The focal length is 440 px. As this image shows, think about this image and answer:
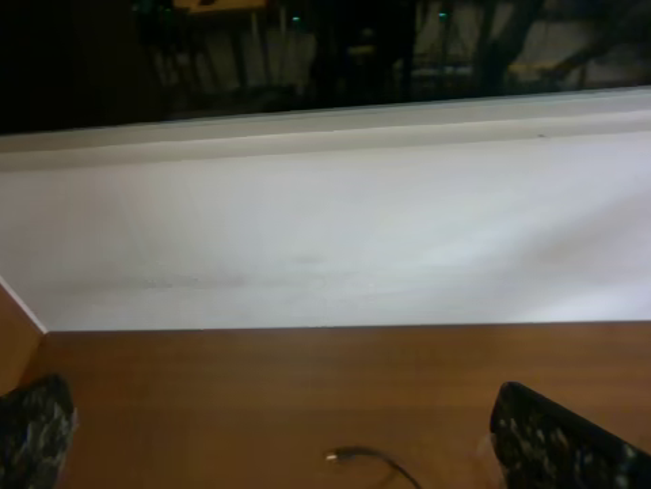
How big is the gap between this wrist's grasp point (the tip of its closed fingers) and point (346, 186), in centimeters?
49.2

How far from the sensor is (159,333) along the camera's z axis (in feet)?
2.581

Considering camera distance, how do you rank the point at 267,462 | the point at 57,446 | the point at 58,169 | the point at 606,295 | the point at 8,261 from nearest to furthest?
the point at 57,446, the point at 58,169, the point at 267,462, the point at 8,261, the point at 606,295

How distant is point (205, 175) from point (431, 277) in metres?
0.374

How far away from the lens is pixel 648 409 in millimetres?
665

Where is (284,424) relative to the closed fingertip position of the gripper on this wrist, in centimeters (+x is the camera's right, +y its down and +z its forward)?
(-5.4, 23.7, 56.4)

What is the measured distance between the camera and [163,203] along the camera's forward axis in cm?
58.6

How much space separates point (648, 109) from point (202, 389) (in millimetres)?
713

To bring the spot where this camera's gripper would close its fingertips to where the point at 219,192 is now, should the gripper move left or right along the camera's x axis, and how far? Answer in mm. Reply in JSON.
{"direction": "left", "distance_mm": 133}

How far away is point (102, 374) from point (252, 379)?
26.5 centimetres

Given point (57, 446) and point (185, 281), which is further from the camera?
point (185, 281)

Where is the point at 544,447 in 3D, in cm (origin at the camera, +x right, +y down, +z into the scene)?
(4.0, 3.7, 8.3)

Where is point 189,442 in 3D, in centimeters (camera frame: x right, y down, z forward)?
(-20.4, 29.5, 64.3)

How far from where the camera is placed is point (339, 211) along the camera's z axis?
0.601 m

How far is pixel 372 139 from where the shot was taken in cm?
53.3

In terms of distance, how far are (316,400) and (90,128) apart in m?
0.510

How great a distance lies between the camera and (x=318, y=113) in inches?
21.71

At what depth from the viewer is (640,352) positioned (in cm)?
73.2

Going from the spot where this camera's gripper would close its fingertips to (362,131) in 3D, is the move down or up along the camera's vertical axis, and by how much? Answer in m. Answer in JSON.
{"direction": "up", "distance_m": 0.169}

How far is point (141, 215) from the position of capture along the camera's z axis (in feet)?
1.972

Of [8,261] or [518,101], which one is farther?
[8,261]

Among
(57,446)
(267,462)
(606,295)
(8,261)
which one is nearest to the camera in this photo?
(57,446)

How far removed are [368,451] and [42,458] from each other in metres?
0.615

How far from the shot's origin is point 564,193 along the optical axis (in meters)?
0.588

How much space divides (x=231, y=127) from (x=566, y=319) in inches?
24.97

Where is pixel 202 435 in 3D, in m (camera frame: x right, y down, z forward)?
(-0.185, 0.287, 0.649)

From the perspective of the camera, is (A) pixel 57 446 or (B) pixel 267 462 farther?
(B) pixel 267 462
